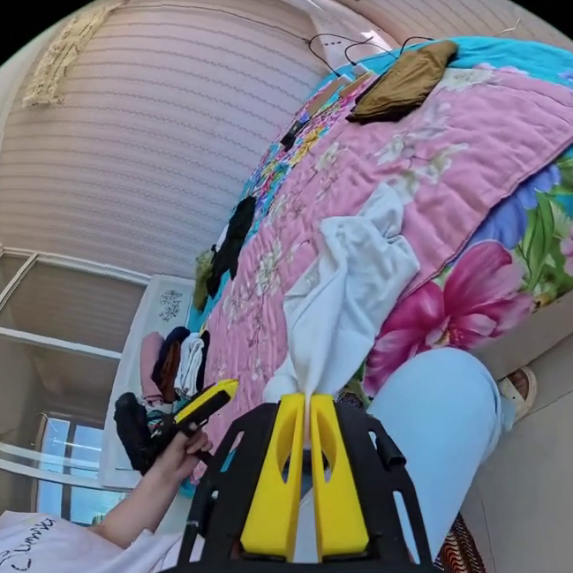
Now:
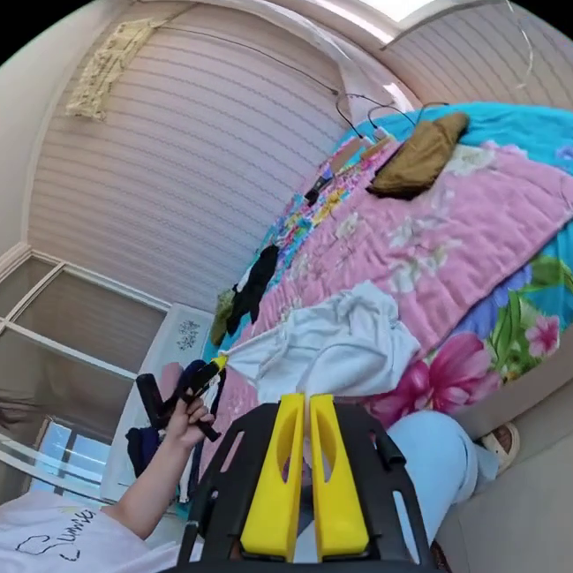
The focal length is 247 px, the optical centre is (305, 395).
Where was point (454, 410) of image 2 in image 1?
[476, 345]
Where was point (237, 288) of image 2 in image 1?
[215, 248]
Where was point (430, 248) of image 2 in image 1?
[428, 157]
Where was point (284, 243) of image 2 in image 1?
[261, 192]
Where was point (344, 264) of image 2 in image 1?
[327, 194]
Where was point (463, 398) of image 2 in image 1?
[489, 328]
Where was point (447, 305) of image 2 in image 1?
[459, 210]
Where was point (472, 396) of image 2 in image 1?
[500, 325]
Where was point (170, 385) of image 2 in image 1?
[152, 355]
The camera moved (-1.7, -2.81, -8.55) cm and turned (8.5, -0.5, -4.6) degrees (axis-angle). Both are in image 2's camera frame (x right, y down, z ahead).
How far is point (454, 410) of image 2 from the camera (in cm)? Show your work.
Same point in image 1: (476, 345)
Lens distortion: too large to triangulate
Depth ≈ 33.9 cm
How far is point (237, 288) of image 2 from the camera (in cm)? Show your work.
Same point in image 1: (215, 248)
Lens distortion: too large to triangulate
Depth ≈ 161.6 cm
